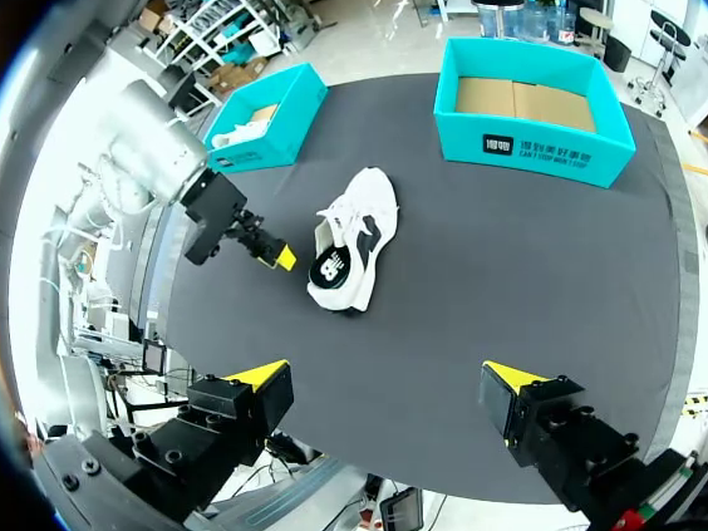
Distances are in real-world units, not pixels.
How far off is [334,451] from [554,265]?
562mm

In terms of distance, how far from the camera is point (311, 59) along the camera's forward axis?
230.2 cm

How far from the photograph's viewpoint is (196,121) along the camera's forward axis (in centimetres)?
124.8

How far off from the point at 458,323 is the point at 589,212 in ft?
1.118

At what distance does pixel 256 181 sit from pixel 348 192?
382 mm

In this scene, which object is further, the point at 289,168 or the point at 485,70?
the point at 289,168

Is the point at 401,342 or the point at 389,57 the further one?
the point at 389,57

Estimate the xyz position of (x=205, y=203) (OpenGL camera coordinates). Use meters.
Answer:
(-0.195, 0.079, -0.298)

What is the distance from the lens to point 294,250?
60.0 centimetres

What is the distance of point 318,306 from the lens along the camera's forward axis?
0.538 meters

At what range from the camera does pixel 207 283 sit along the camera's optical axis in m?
0.729

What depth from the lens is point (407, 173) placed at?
52.2 cm

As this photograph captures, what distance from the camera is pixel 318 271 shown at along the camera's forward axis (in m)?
0.456

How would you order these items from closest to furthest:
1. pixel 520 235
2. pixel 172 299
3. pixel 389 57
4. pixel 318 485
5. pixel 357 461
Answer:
pixel 520 235 < pixel 357 461 < pixel 318 485 < pixel 172 299 < pixel 389 57

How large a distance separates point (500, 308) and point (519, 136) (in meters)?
0.299

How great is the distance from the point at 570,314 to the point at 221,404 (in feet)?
1.597

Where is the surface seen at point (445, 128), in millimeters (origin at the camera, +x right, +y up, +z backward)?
(154, 244, -401)

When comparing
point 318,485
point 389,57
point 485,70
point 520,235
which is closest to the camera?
point 520,235

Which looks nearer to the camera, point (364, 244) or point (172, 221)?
point (364, 244)

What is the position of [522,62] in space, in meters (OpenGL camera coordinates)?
(0.376, 0.493, -0.386)

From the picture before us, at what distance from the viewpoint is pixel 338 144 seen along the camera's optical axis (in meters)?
0.626

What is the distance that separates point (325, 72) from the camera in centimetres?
208.8

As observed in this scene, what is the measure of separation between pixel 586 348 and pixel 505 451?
0.233 m
